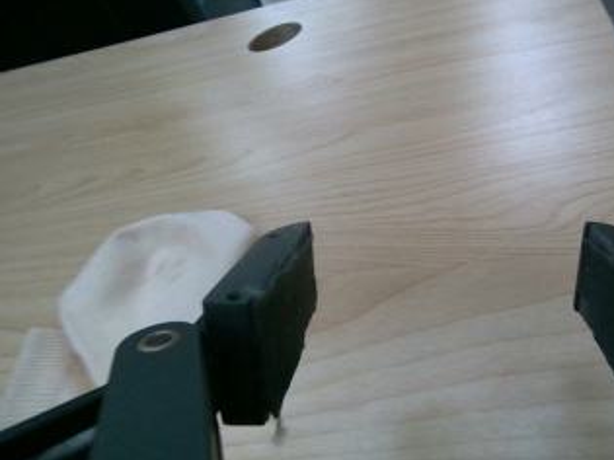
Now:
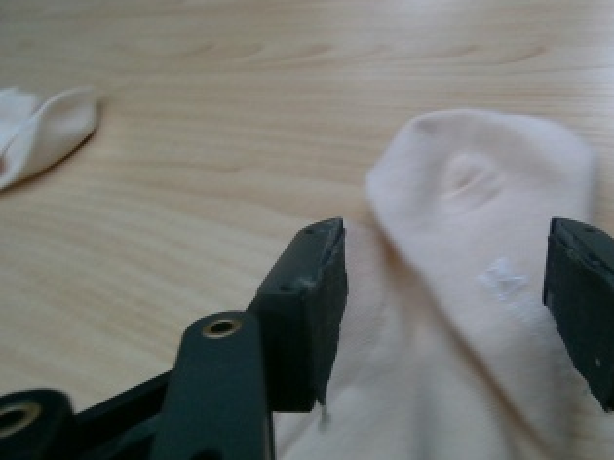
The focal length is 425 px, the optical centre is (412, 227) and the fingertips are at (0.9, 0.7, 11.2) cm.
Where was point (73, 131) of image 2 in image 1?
out of view
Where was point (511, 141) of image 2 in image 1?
[193, 233]
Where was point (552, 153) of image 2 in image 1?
[220, 235]
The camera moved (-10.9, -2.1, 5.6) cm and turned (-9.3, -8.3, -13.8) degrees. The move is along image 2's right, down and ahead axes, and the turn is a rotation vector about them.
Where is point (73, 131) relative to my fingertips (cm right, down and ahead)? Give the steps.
Match in image 1: out of view, so can't triangulate
Depth by eye ≈ 23.7 cm
Right of the camera ≈ -19.1 cm
Down from the camera ≈ -5.4 cm
Offset = (right, down, depth) - fingertips = (-19.1, -5.4, 23.7) - (0.9, 0.7, 11.2) = (-20.0, -6.1, 12.5) cm
Is that point where the fingertips would close? no
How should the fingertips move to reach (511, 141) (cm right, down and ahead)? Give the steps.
Match in image 1: (193, 233)
Lens distortion: small
Without the rotation = (193, 233) rotated by (9.3, 8.3, 13.8) degrees = (275, 122)
Parallax in x = 275 - 511 = -236 px
Pixels from centre = 275 - 412 = -137 px
Depth = (focal length × move right - pixels from centre × move ahead) / parallax = (425 × (-10.9) - (-137) × 5.6) / (-236) = (-4632.5 - (-767.2)) / (-236) = -3865.3 / (-236) = 16.4 cm
Right of the camera = (x - centre x) × depth / focal length = (511 - 412) × 16.4 / 425 = 3.8 cm
Down from the camera = (y - centre y) × depth / focal length = (141 - 227) × 16.4 / 425 = -3.3 cm
Offset = (right, down, depth) - fingertips = (3.8, -3.3, 16.4) - (0.9, 0.7, 11.2) = (2.9, -4.0, 5.2) cm
Is that point where the fingertips would close? no
